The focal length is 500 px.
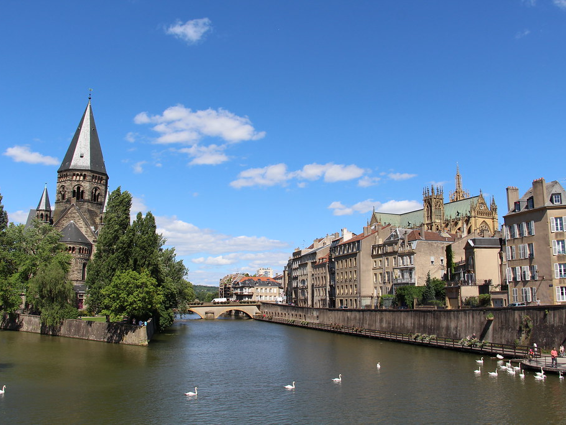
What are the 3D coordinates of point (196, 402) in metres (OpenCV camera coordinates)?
(-5.45, 11.89, 31.61)

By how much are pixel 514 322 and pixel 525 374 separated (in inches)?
438

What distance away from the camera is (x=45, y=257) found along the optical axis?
247 ft

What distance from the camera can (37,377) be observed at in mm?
38095

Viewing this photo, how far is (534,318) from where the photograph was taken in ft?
147

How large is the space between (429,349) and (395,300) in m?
24.1

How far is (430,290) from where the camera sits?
71.5 m

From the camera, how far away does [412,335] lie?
61036 millimetres

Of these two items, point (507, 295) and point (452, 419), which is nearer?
point (452, 419)

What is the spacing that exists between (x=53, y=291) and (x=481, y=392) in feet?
176

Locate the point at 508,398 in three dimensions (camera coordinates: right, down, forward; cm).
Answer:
(1385, 1140, 3071)

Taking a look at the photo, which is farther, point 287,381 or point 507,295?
point 507,295

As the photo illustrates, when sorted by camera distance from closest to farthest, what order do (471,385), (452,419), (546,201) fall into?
(452,419) < (471,385) < (546,201)

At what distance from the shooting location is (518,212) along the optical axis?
5212 centimetres

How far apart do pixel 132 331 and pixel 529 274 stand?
44158mm

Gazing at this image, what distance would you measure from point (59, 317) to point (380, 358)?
1677 inches

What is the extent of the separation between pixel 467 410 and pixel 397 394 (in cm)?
513

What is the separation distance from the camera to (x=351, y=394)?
109 ft

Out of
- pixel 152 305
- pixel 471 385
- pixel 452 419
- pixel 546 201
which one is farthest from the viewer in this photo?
pixel 152 305

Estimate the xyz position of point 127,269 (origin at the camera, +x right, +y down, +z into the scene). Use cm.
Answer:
(-1983, 727, 6421)

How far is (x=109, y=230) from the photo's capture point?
68093mm

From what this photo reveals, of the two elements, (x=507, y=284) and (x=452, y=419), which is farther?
(x=507, y=284)

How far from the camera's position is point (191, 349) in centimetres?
5888
